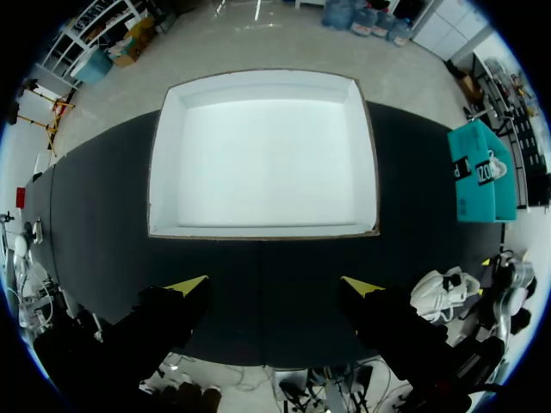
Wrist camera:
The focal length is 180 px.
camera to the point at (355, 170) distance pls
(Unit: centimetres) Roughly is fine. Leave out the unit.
33
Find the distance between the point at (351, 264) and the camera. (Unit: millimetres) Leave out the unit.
350
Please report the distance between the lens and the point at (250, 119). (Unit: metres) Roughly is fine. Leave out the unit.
0.35
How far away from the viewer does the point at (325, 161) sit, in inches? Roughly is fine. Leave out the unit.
14
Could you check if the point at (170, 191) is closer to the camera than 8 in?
No.
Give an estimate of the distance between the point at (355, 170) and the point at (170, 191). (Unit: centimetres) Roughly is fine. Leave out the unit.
37
